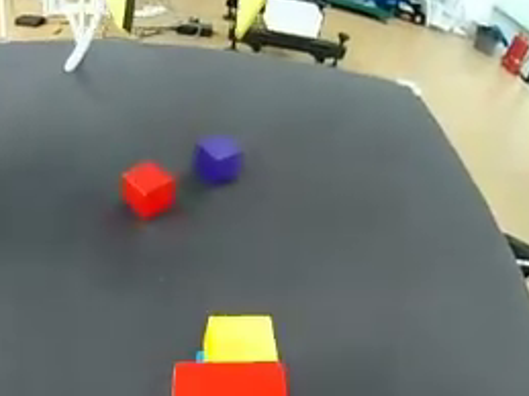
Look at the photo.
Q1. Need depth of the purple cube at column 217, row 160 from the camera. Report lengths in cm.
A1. It's roughly 37.3 centimetres from the lens.

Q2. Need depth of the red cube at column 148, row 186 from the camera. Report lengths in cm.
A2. It's roughly 33.5 centimetres from the lens.

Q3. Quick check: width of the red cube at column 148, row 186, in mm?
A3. I'd say 44 millimetres.

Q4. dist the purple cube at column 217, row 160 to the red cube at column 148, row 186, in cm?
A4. Close to 7.2 centimetres.

